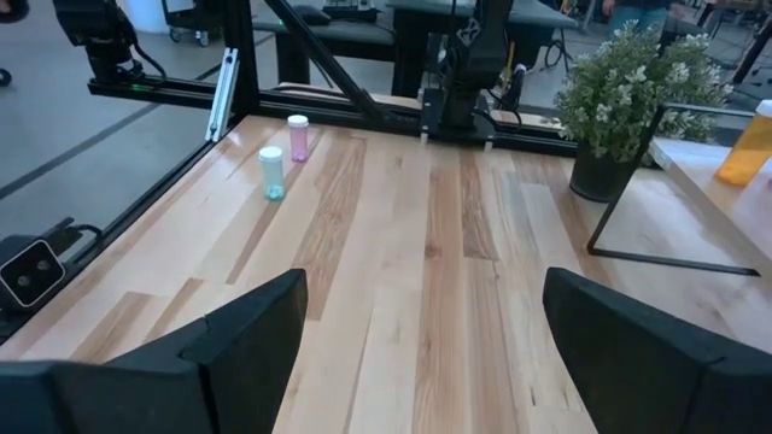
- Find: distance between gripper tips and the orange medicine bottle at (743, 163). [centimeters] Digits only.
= 32.9
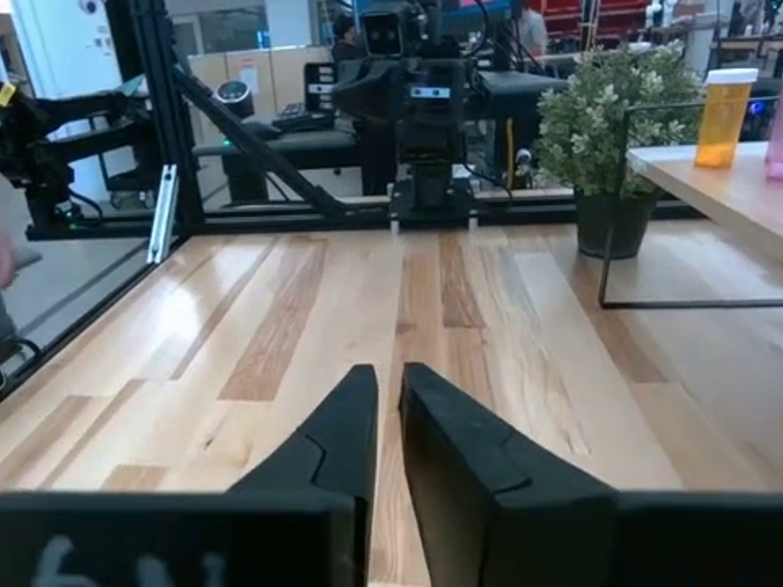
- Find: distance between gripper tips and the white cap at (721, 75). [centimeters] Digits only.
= 37.1
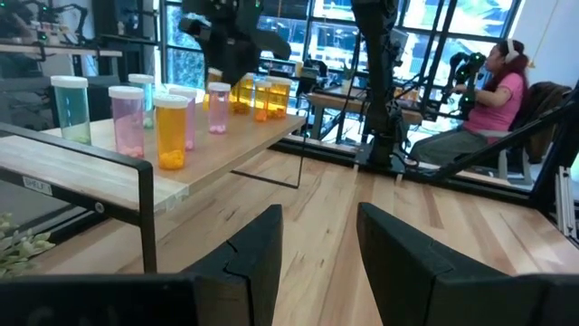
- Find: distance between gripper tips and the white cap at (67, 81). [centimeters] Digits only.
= 27.2
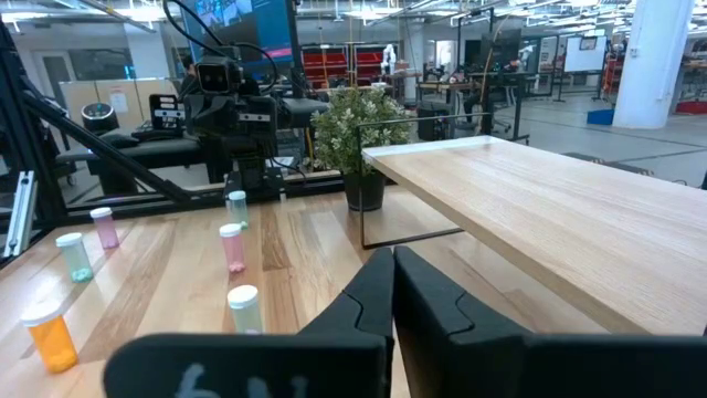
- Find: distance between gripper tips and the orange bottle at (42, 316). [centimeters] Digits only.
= 36.8
